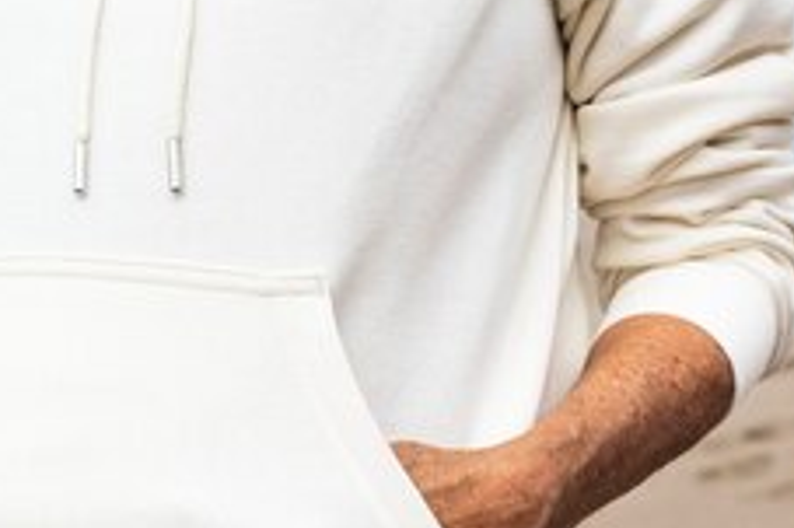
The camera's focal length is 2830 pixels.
What's the depth to the hoodie sleeve at (701, 71)? In feet, please. Answer in JSON.
=> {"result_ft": 4.4}
So is the sleeve cuff at (708, 309) further from the camera than 2 feet, would you say? Answer in JSON.
=> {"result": true}
How far off is the sleeve cuff at (708, 309) from the hoodie sleeve at (701, 71)? In feet, please. Answer in JSON.
=> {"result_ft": 0.4}
